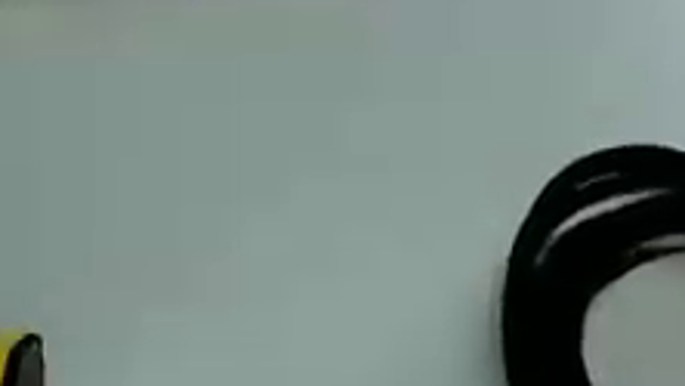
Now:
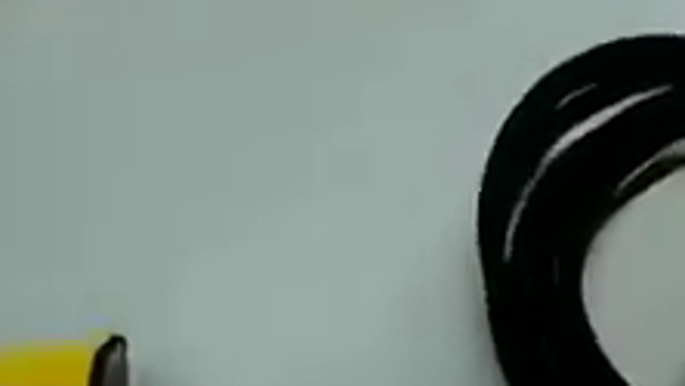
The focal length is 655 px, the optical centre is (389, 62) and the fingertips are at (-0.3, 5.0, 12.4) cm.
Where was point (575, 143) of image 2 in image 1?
[588, 219]
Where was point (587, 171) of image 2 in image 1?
[598, 245]
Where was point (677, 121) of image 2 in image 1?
[672, 218]
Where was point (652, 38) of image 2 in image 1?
[658, 148]
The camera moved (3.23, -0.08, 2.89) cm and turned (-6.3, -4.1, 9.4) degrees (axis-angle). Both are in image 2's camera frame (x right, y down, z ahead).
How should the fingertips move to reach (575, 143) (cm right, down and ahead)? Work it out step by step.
Same point in image 1: (588, 219)
Lens distortion: too large to triangulate
Depth by eye ≈ 14.2 cm
Right of the camera ≈ 4.2 cm
Down from the camera ≈ 1.8 cm
From the fingertips = (right, down, depth) - fingertips = (4.2, 1.8, 14.2) - (-0.3, 5.0, 12.4) = (4.5, -3.2, 1.8) cm
Would the fingertips close on that exact spot? no
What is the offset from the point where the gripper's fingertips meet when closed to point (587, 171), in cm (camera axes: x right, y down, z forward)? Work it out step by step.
Same point in image 1: (598, 245)
Lens distortion: too large to triangulate
Depth by eye ≈ 13.9 cm
Right of the camera ≈ 4.4 cm
Down from the camera ≈ 2.4 cm
From the fingertips = (right, down, depth) - fingertips = (4.4, 2.4, 13.9) - (-0.3, 5.0, 12.4) = (4.7, -2.6, 1.5) cm
Would the fingertips close on that exact spot? no
